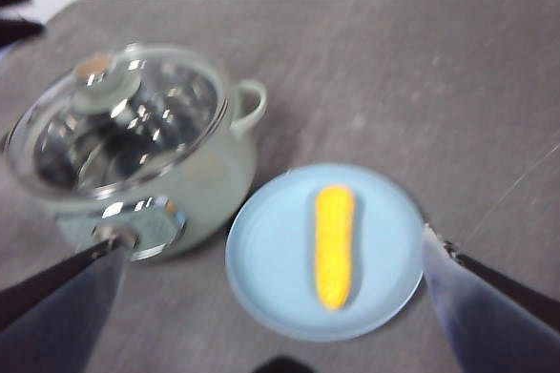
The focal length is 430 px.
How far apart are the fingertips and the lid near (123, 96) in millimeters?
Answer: 351
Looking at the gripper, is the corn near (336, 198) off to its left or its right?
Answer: right
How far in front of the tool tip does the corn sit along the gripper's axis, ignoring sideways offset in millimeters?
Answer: 288
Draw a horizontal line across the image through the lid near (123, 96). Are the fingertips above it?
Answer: no
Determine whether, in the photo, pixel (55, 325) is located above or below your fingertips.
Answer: below
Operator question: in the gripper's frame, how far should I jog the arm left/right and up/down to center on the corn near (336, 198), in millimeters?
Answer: right 63, down 122
